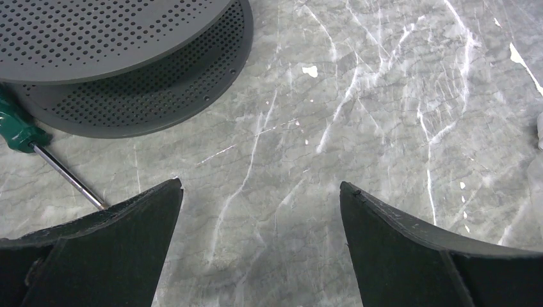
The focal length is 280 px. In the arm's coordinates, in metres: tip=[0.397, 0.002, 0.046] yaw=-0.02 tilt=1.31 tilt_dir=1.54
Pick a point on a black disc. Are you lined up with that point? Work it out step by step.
Black disc: pixel (132, 103)
Where the gripper would land if lowered vertically: (260, 202)
Error right in the picture ≈ -0.092 m
Error up in the picture ≈ 0.067 m
Picture right, in the arm's axes = (cos(yaw), sin(yaw)) = (cos(-0.02), sin(-0.02)) = (1.000, -0.020)
Picture up, in the arm's axes = (-sin(yaw), cos(yaw)) = (0.020, 1.000)
Move = error right · picture right + error up · picture up = -0.092 · (1.000, -0.020) + 0.067 · (0.020, 1.000) = (-0.091, 0.069) m
New position = tip + move = (0.397, 0.002) + (-0.091, 0.069) = (0.306, 0.071) m
Distance to move = √((-0.091)² + 0.069²) = 0.114 m
Lined up (within 0.02 m)? 0.114 ≥ 0.02, so no
